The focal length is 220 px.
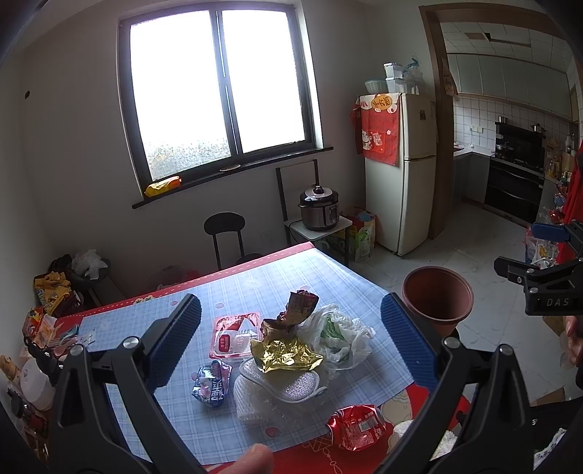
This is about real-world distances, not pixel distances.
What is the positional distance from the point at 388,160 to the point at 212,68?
1495mm

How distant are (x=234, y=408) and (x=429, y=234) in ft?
7.371

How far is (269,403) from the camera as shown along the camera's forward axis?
1.035 ft

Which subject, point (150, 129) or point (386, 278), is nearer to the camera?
point (150, 129)

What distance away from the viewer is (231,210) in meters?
1.554

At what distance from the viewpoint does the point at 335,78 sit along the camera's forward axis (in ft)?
5.080

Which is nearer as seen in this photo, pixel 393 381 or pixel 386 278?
pixel 393 381

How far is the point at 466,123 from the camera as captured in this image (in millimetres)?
2459

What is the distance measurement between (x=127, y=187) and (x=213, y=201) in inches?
24.02

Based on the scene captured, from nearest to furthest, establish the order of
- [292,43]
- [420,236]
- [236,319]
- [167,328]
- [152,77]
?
1. [167,328]
2. [236,319]
3. [152,77]
4. [292,43]
5. [420,236]

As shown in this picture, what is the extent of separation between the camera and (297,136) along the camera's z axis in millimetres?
1796

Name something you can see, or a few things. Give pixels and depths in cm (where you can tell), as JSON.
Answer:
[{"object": "blue wrapper", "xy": [213, 381], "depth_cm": 40.0}, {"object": "brown snack bag", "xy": [300, 304], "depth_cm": 49.0}, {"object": "gold foil wrapper", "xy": [286, 353], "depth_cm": 41.7}, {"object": "blue checked tablecloth", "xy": [255, 280], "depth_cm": 73.5}, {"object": "white plastic bag", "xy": [337, 335], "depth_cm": 45.1}, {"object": "crushed red packet", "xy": [357, 426]}]

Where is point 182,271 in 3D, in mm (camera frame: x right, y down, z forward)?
(-785, 267, 1460)

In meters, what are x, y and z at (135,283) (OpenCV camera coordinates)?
(-1.141, 0.360, 1.321)

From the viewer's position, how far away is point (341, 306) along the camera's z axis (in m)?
0.585

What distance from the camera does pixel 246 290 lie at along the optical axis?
2.288ft

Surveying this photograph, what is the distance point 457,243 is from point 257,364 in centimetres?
231.7

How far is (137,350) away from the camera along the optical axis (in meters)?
0.060
